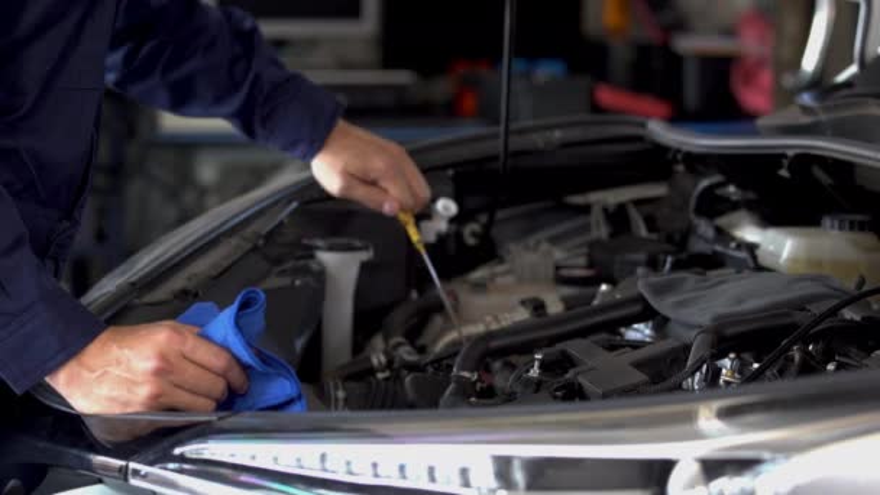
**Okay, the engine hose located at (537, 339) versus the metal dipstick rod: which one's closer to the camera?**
Closer: the engine hose

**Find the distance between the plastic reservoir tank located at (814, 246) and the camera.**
I'd estimate 2.01 m.

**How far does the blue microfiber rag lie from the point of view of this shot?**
Looks like 1.62 m.

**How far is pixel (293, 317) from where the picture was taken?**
It's 1.96 m away.

